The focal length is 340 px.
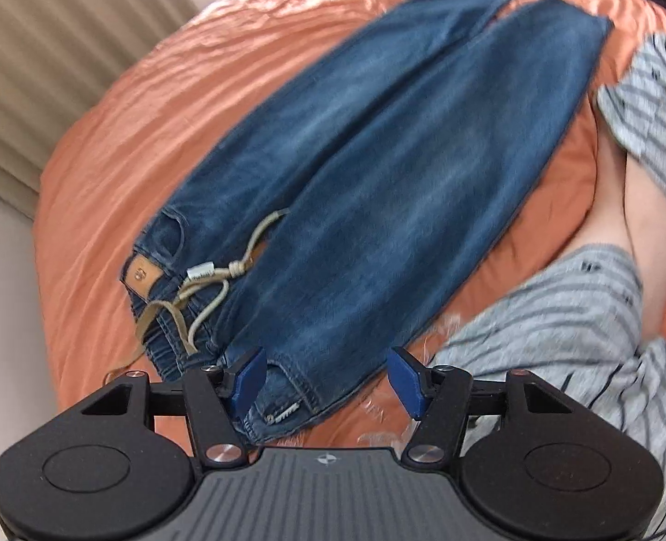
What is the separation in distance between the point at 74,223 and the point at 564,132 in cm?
87.7

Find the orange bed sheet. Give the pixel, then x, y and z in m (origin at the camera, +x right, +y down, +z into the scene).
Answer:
(108, 157), at (-0.507, -0.259, 0.631)

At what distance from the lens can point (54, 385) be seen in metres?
0.425

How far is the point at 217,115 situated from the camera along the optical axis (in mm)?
544

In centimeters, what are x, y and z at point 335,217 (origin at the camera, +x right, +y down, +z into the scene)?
(0.3, -5.7, 37.2)

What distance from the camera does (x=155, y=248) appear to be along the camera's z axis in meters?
0.436

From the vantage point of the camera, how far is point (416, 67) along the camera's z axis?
451mm

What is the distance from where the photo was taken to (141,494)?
0.144 feet

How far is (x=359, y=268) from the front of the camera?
347 mm

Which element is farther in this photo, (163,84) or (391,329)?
(163,84)

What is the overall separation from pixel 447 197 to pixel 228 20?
34.42 inches

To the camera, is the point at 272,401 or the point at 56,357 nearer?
the point at 272,401

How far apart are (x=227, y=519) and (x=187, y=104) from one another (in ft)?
2.435

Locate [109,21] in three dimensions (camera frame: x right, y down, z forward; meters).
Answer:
(-1.033, -1.181, 1.038)

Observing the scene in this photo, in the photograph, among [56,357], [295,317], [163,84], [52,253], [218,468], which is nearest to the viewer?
[218,468]

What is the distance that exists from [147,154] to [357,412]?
23.52 inches

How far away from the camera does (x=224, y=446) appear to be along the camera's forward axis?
0.062m

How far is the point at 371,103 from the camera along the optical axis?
437mm
